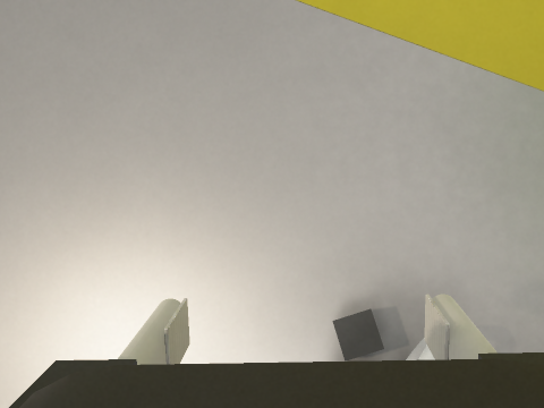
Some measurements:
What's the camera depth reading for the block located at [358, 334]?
~34.1cm.

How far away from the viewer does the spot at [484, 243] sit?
~36.4cm.

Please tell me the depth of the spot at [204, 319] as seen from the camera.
~39.1cm.

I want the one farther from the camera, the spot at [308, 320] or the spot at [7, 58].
The spot at [7, 58].

